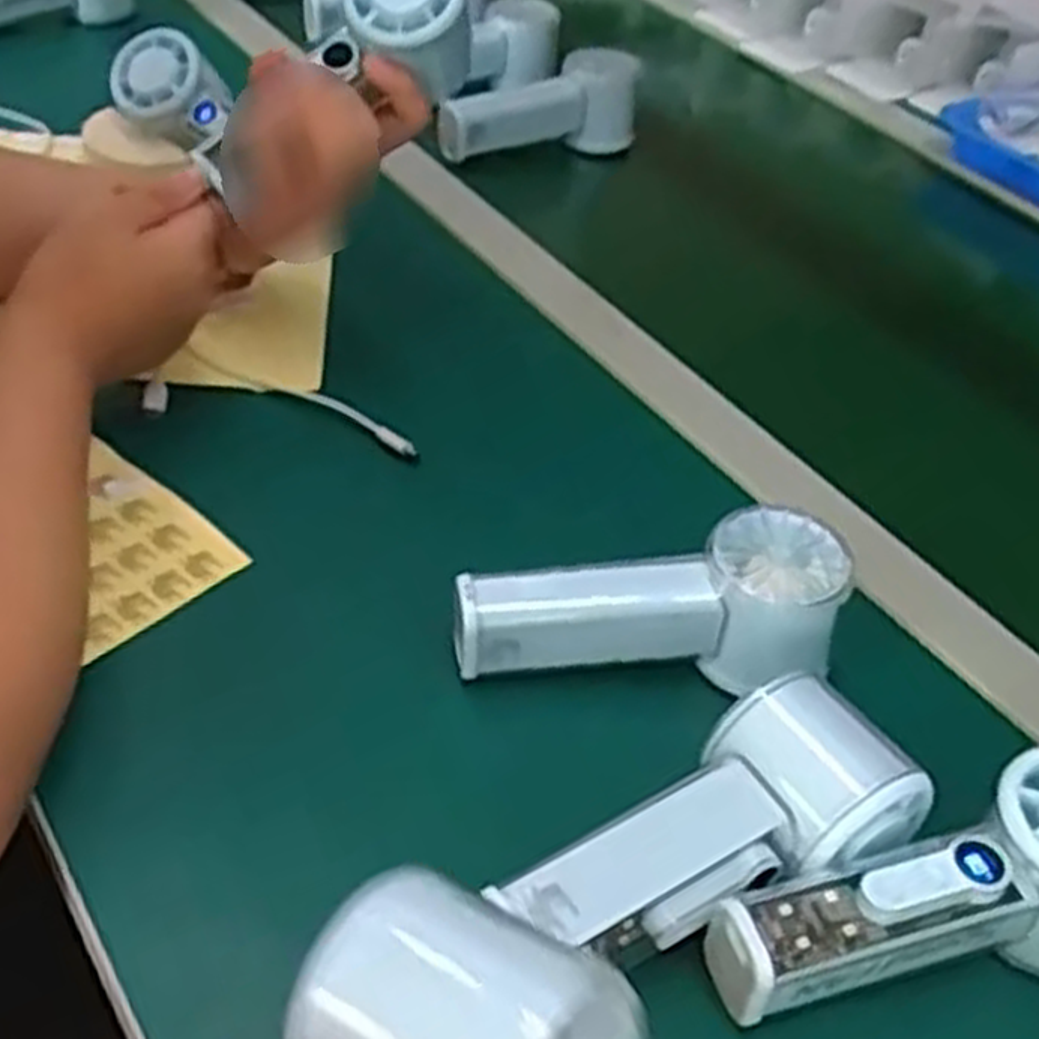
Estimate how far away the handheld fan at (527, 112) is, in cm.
85.5
